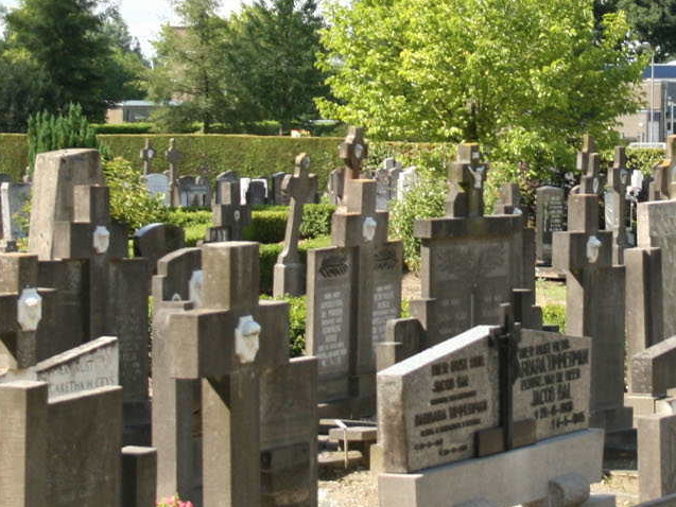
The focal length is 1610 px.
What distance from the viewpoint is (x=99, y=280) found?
1392cm

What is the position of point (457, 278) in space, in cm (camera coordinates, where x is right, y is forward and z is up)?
(109, 1467, -23)

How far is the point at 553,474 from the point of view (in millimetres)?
9315

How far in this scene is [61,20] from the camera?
6641cm

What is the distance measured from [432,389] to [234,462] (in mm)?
1320

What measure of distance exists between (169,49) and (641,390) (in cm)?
6357

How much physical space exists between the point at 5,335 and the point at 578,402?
3.73 meters

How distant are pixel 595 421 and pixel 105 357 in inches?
196

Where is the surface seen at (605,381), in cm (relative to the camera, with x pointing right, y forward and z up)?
(231, 1388, -111)

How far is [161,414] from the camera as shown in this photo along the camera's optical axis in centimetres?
932

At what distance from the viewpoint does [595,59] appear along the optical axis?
37964mm

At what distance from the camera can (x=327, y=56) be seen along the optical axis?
53796 mm

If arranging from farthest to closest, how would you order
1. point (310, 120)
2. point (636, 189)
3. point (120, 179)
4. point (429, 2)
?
point (310, 120) > point (429, 2) > point (636, 189) > point (120, 179)

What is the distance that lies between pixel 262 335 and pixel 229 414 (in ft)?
2.76

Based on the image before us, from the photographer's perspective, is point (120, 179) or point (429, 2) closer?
point (120, 179)

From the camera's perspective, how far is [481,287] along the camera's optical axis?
14.9 metres

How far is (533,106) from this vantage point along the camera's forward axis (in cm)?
3766

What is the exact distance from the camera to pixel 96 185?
1436 centimetres

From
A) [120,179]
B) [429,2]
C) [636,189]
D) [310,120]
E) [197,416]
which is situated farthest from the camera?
[310,120]

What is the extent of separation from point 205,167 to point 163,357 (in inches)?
1390

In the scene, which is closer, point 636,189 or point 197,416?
point 197,416

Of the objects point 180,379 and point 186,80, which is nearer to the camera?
point 180,379

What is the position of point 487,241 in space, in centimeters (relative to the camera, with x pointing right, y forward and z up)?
(139, 1494, 11)
